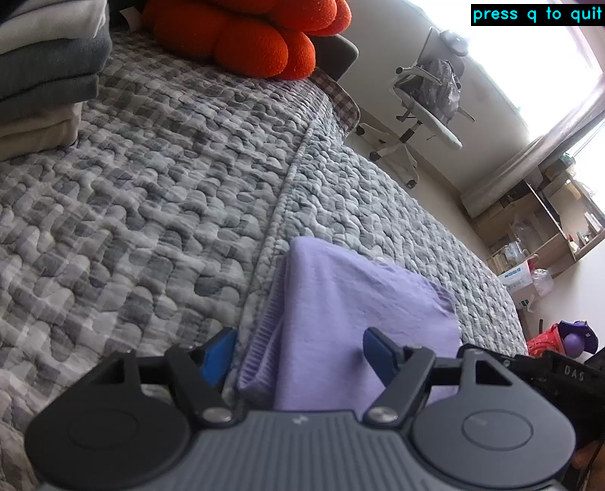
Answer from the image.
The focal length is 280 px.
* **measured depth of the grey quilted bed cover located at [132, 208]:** 7 inches.
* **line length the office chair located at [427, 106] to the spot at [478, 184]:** 49 inches.
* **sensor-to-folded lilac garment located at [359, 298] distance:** 7 inches.
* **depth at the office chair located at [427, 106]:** 55 inches.
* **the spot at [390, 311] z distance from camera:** 8 inches.
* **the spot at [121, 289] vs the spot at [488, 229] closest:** The spot at [121, 289].
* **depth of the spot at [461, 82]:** 65 inches.
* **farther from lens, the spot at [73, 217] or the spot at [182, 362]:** The spot at [73, 217].
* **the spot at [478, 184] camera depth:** 87 inches.
